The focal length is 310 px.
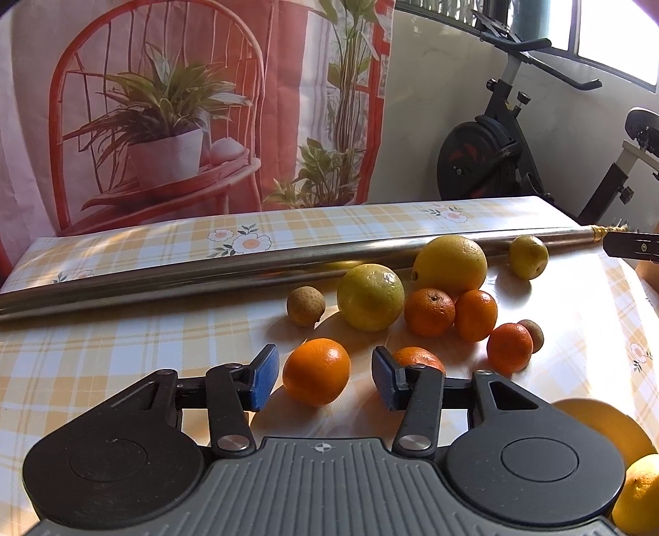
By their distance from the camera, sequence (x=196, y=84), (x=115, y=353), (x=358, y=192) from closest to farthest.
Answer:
(x=115, y=353), (x=196, y=84), (x=358, y=192)

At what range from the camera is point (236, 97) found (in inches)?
19.14

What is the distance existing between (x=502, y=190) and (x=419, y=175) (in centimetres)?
50.7

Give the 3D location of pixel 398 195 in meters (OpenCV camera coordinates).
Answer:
(0.376, -0.416, 1.476)

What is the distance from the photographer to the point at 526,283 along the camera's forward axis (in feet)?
0.909

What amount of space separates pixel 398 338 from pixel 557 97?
1.348 m

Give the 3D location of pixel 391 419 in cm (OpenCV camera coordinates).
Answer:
(4.0, 8.2, 16.4)

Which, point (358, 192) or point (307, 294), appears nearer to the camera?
point (307, 294)

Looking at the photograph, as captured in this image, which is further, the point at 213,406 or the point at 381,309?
the point at 381,309

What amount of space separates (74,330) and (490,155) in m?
1.300

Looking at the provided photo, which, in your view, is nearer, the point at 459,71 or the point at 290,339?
the point at 290,339

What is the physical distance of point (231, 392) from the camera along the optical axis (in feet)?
0.273

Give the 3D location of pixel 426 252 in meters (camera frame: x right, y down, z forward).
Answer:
(0.081, -0.021, 0.233)

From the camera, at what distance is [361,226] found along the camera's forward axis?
0.342m

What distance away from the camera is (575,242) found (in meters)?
0.352

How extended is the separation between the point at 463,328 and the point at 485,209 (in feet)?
0.993

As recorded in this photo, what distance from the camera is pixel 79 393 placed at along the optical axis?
14.7 centimetres

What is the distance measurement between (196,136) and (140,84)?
0.148m

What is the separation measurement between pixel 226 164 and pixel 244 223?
0.285 m

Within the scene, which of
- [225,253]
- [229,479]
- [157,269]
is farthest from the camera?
[225,253]

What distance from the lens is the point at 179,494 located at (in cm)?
4.2

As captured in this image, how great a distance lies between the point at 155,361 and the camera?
0.180 m

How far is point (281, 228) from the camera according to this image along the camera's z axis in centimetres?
32.8
